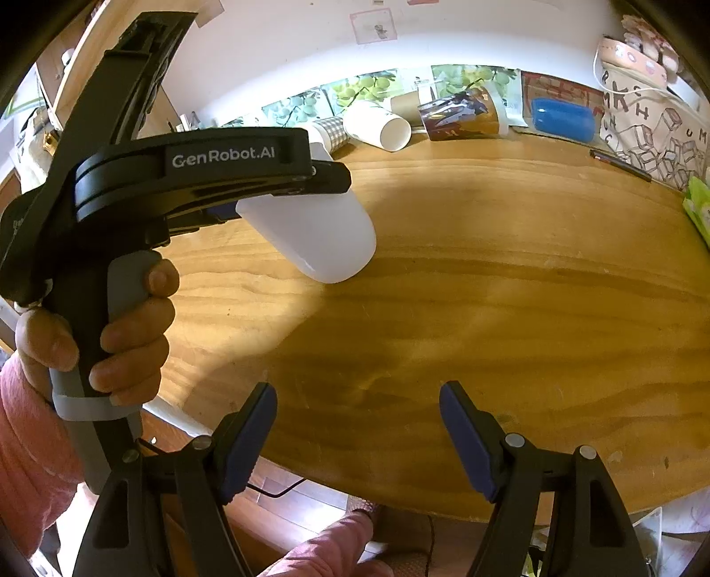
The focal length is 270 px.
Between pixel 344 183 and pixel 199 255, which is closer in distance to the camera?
pixel 344 183

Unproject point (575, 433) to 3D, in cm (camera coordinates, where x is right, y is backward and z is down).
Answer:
(12.0, -10.6, 6.6)

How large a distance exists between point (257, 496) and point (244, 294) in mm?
913

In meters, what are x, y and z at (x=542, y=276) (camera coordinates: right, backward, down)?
(0.133, -0.166, -0.027)

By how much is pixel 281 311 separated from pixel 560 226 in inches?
9.96

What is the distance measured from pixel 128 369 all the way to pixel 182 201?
7.1 centimetres

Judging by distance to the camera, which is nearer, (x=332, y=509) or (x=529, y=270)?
(x=529, y=270)

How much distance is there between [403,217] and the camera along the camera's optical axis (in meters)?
0.239

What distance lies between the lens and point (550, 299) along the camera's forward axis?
6.11 inches

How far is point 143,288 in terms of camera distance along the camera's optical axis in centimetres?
8.7

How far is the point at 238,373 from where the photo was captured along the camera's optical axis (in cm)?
19.0

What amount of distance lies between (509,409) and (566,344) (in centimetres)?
5.9

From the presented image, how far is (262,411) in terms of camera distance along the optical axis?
93 mm

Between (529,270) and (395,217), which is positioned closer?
(529,270)

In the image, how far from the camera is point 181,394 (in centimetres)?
19.3

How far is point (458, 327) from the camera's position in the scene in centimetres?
16.5

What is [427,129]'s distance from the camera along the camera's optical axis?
0.986 ft
